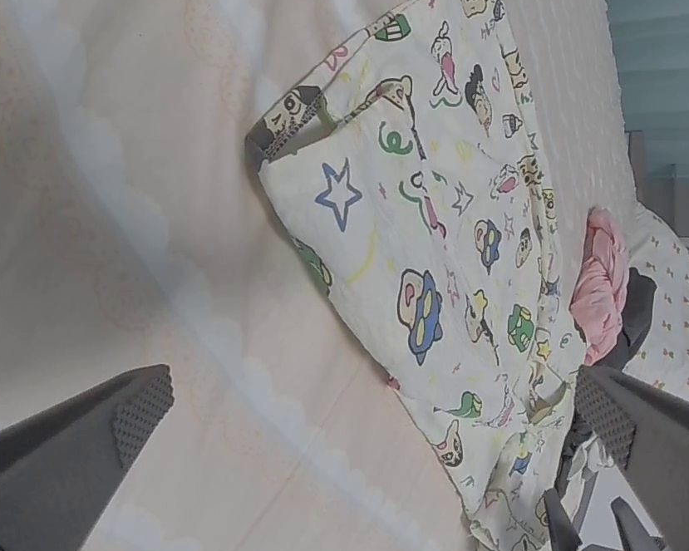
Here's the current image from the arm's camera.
The camera is separated from the spot at [228, 460] by 185 millimeters.
In this photo, of the spot at [206, 295] and the spot at [658, 145], the one closer to the camera is the spot at [206, 295].
Measured from the camera, the spot at [228, 228] is 166 millimeters away.
